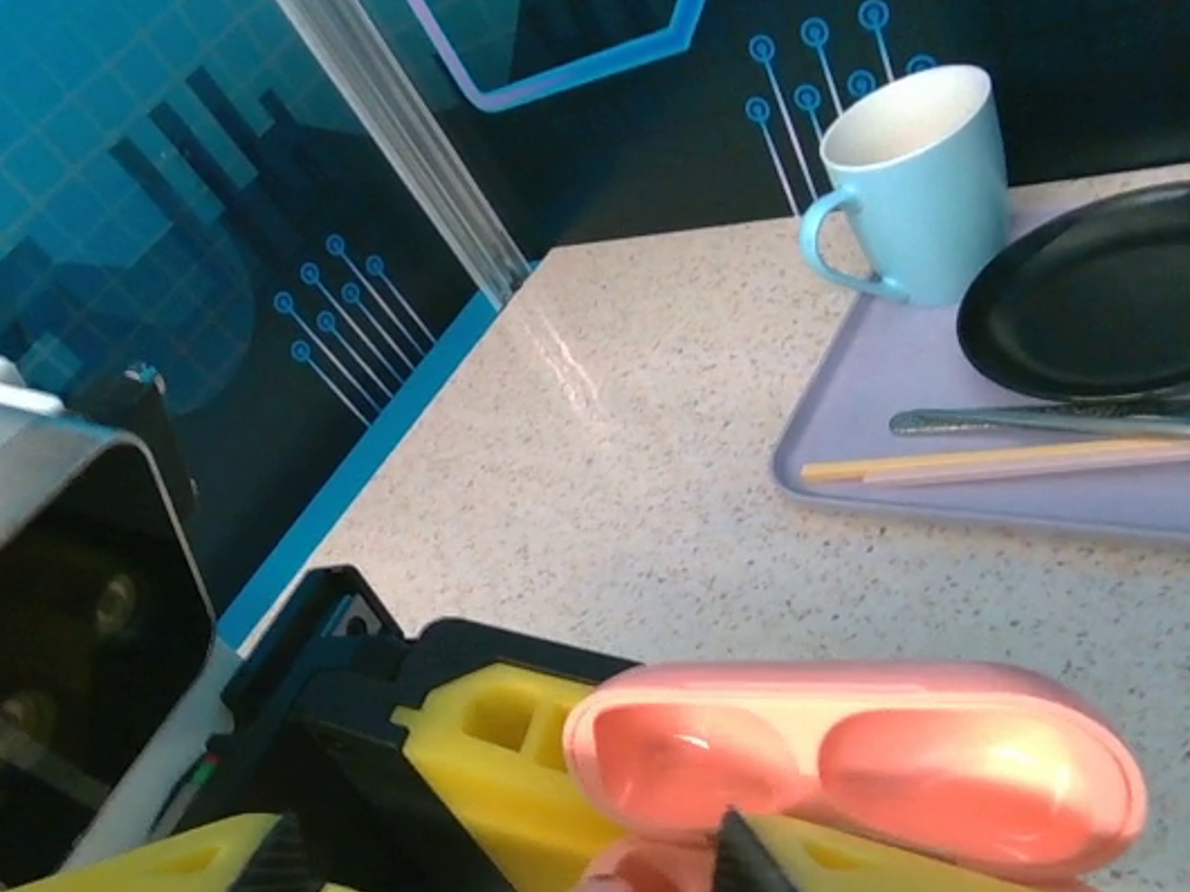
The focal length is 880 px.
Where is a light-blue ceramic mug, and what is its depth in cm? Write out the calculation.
Position in the image: (914, 165)
Edge pixels: (903, 79), (903, 299)
Size in the image = 299 − 79 = 220 px
Physical size ≈ 11.6 cm
Depth = focal length × physical size / size in the image = 880 × 11.6 / 220 = 46.4 cm
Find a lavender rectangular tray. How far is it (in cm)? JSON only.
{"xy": [894, 360], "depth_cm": 48.8}
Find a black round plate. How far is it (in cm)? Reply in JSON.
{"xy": [1094, 308], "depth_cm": 42.2}
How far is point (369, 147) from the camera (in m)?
0.785
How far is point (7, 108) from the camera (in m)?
0.603
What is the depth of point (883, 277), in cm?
49.9
